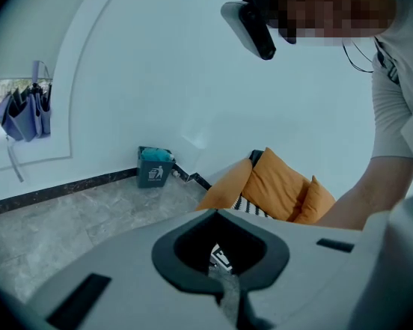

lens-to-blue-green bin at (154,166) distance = 82.4 centimeters
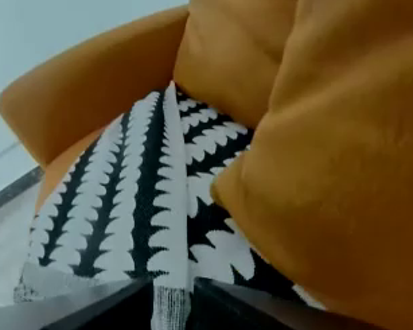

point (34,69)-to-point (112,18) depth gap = 58.8 centimeters
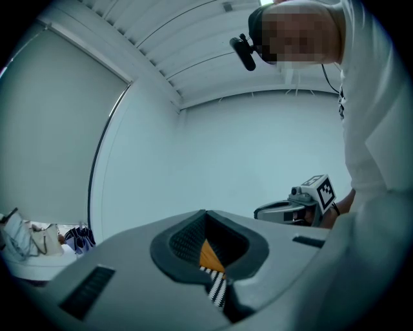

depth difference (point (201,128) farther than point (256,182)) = 58.3 centimeters
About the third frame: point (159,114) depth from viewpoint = 153.2 centimeters
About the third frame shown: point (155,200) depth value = 140.7 centimeters
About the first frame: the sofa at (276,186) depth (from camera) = 64.0 centimeters
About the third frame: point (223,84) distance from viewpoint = 157.4 centimeters
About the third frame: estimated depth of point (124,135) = 101.0 centimeters
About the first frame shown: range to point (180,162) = 124.9 centimeters
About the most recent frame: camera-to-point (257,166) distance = 124.6 centimeters
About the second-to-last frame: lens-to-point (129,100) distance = 44.0 centimeters
